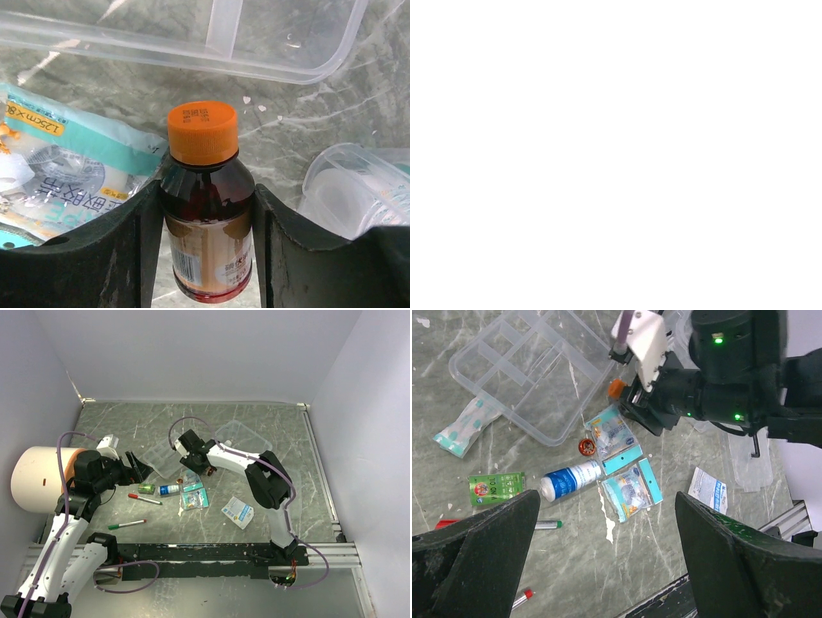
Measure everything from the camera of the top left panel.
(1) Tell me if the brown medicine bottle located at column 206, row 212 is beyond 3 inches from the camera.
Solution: Yes.
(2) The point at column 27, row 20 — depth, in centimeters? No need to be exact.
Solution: Measured from the camera, the point at column 27, row 20 is 11 centimeters away.
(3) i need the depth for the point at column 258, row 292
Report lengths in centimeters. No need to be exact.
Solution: The distance between the lens and the point at column 258, row 292 is 23 centimeters.
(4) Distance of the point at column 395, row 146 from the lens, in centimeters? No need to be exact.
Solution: From where the picture was taken, the point at column 395, row 146 is about 20 centimeters away.
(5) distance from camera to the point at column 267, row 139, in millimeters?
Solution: The camera is separated from the point at column 267, row 139 by 163 millimeters.
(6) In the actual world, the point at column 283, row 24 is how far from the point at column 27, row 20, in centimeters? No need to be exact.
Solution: The point at column 27, row 20 lies at a distance from the point at column 283, row 24 of about 11 centimeters.
